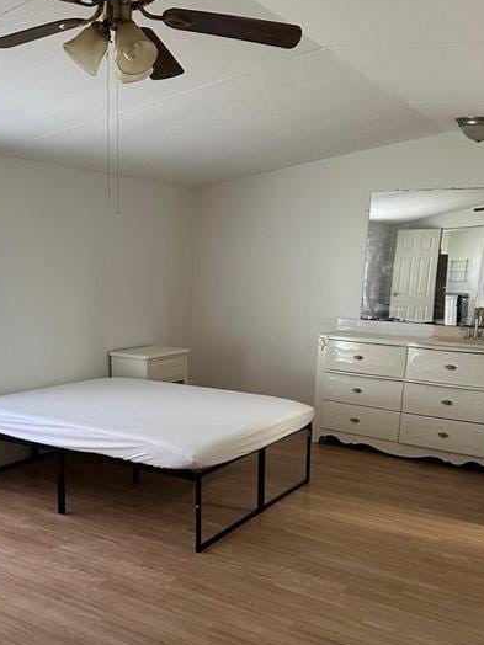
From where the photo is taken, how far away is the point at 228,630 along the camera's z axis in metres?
2.47

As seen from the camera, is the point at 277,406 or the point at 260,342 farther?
the point at 260,342

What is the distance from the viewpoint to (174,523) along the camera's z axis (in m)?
3.53

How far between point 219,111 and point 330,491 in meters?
2.49

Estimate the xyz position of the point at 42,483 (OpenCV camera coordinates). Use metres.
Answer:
(-1.34, 1.08, 4.13)

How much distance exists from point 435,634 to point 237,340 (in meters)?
3.87

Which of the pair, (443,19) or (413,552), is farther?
(413,552)

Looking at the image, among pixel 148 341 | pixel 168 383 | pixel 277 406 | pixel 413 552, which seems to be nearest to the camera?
pixel 413 552

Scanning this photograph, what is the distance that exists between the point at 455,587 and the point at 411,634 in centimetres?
51

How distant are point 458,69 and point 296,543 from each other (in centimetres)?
250

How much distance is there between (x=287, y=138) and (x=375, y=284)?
1.45 meters

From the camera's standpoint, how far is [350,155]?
550 centimetres

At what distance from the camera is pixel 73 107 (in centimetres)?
354

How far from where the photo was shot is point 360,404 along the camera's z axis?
508 cm

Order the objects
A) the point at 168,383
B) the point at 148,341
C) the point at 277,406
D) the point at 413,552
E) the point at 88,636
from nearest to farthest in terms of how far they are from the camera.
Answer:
the point at 88,636 < the point at 413,552 < the point at 277,406 < the point at 168,383 < the point at 148,341

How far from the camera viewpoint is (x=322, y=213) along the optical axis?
18.5 ft

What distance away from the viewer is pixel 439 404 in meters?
4.76

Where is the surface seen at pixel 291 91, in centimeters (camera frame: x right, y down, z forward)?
(27, -128, 369)

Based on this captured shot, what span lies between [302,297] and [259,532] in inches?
108

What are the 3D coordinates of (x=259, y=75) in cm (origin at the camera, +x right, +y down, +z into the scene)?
(8, -125, 338)

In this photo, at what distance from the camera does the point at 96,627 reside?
2.45 metres

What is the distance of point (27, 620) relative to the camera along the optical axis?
8.11 ft
